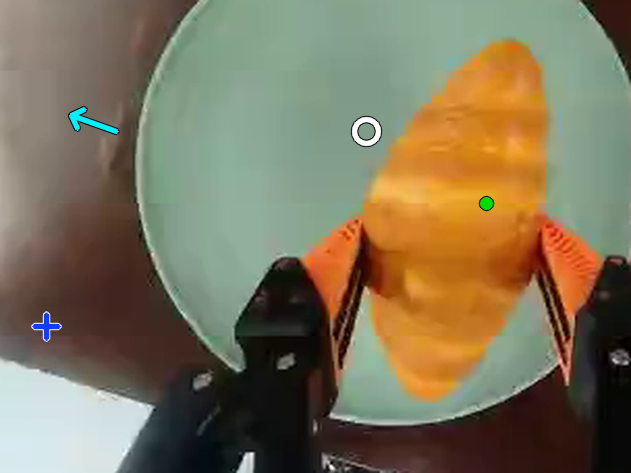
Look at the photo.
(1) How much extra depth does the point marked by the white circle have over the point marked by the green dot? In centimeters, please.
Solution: Depth difference is 9.2 centimetres.
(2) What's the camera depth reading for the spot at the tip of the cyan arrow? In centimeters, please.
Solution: I'd estimate 30.1 centimetres.
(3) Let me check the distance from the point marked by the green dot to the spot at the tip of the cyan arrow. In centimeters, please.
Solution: Just about 24.2 centimetres.
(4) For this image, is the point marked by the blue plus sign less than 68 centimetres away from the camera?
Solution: yes
